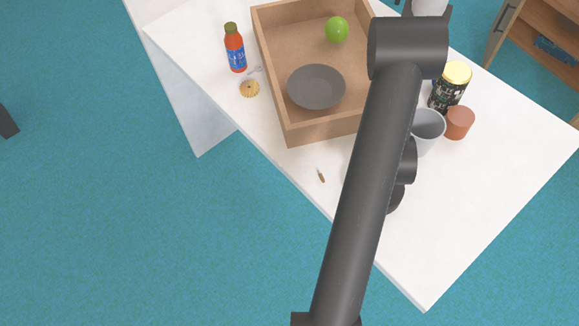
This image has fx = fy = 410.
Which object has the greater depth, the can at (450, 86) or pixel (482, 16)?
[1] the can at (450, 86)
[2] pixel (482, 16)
2
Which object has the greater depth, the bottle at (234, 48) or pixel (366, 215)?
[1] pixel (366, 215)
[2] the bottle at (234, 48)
2
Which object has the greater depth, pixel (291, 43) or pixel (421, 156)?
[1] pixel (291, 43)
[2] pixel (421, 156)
1
